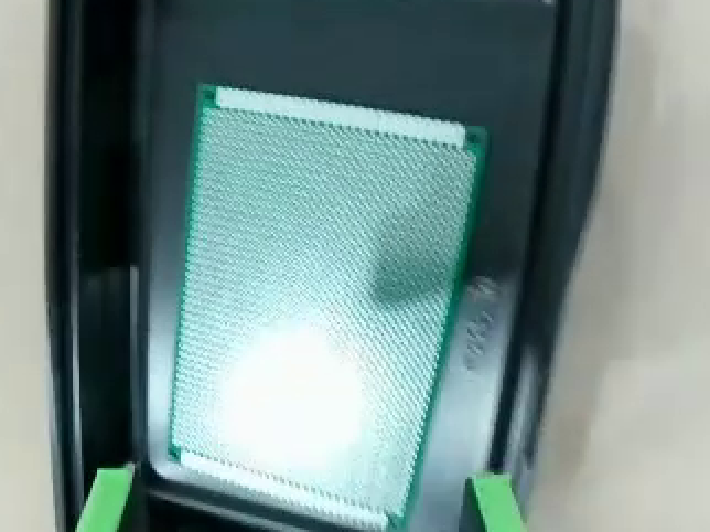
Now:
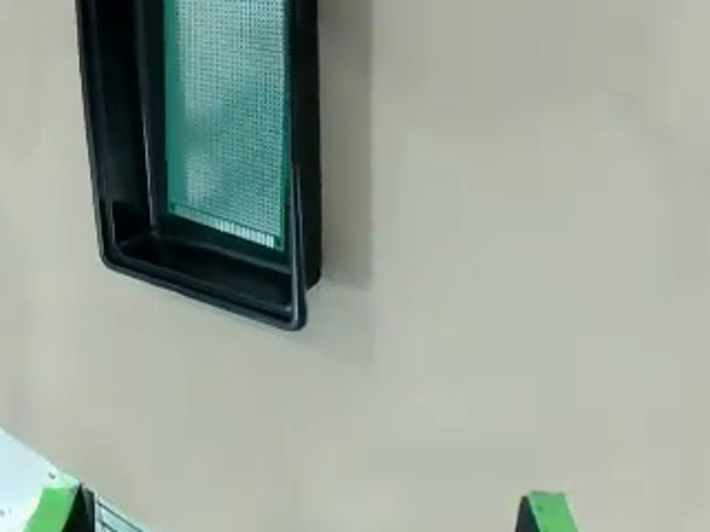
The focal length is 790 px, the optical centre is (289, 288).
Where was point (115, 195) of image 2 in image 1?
[95, 440]
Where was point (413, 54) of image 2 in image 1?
[698, 259]
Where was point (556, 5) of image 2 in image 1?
out of view
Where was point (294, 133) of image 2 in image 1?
[541, 389]
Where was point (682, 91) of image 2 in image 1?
out of view
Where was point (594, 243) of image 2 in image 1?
out of view
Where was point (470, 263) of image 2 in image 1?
out of view
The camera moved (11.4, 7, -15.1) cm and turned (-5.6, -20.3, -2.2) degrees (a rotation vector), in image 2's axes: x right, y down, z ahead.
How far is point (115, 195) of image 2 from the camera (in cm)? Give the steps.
Same point in image 1: (95, 440)
Lens distortion: small
Without the rotation = (95, 440) rotated by (5.6, 20.3, 2.2) degrees = (376, 356)
Disparity in x = 376 - 115 = 261 px
Pixels from centre = 376 - 289 = 87 px
Depth = (focal length · move right - pixels from centre · move ahead) / disparity = (790 · 11.4 - 87 · (-15.1)) / 261 = (9006 - (-1313.7)) / 261 = 10319.7 / 261 = 39.5 cm
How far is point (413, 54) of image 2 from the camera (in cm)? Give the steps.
Same point in image 1: (698, 259)
Lens distortion: too large to triangulate
Depth ≈ 28.4 cm
